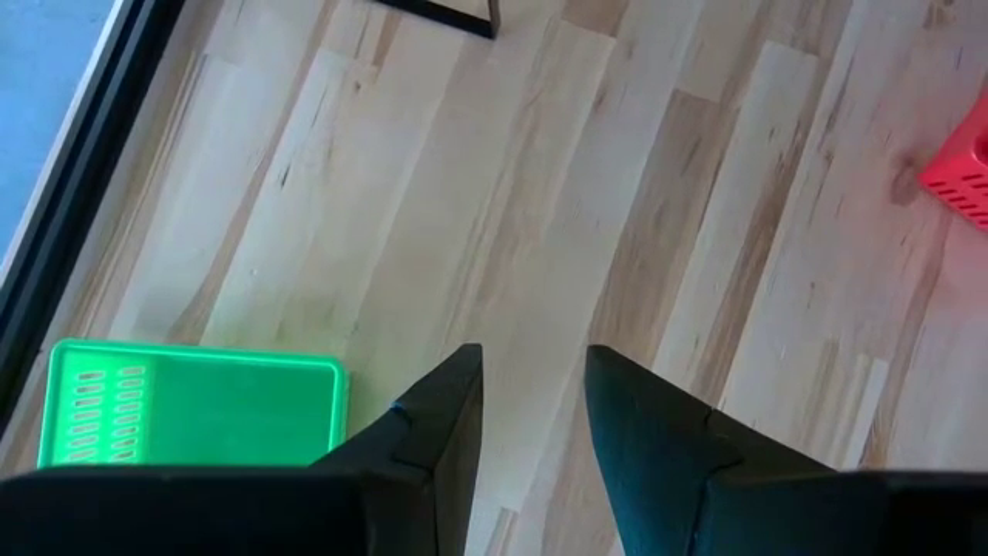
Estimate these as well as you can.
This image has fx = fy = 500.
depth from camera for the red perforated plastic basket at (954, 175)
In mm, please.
266
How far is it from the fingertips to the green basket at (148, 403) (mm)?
304
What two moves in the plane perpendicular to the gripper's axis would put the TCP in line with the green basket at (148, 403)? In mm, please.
226 to the left / 119 down
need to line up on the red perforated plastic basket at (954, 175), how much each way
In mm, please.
235 to the right / 19 up
